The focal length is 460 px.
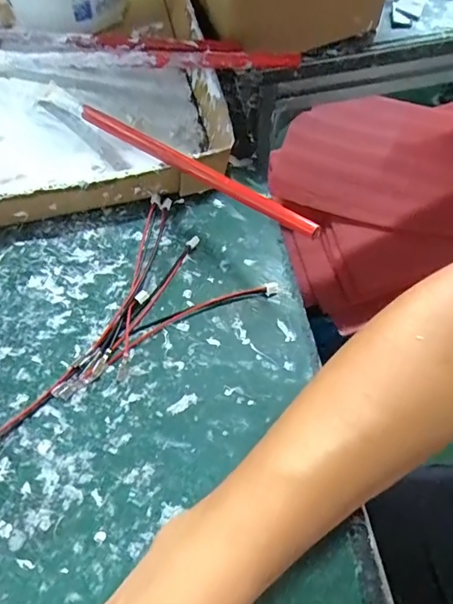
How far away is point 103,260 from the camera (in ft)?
1.053

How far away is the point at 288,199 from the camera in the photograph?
91.2 centimetres

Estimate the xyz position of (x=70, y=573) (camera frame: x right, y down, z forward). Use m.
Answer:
(-0.083, 0.145, 0.246)

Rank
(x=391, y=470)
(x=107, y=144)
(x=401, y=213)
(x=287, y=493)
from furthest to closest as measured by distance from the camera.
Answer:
1. (x=401, y=213)
2. (x=107, y=144)
3. (x=391, y=470)
4. (x=287, y=493)

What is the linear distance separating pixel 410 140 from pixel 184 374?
2.649 feet

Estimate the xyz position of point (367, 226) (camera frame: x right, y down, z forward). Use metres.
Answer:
(0.265, -0.143, 0.865)

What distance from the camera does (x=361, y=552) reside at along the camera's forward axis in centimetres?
25.1

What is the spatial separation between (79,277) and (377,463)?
8.59 inches

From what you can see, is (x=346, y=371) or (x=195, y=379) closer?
(x=346, y=371)

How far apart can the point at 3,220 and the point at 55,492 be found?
0.605 ft

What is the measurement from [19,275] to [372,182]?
0.769 meters

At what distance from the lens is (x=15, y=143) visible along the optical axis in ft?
1.176

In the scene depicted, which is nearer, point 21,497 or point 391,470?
point 391,470

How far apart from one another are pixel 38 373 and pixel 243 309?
5.35 inches

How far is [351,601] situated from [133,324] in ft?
0.655

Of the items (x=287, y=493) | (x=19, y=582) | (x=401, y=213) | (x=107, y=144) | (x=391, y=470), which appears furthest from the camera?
(x=401, y=213)

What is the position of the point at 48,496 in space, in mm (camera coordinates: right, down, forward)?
(-101, 110, 261)

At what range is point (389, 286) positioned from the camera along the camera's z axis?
81.3 cm

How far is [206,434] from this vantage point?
0.275 metres

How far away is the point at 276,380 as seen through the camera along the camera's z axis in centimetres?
28.7

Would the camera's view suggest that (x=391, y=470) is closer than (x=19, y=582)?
Yes

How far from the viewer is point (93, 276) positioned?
0.316 m

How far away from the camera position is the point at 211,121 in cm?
35.3
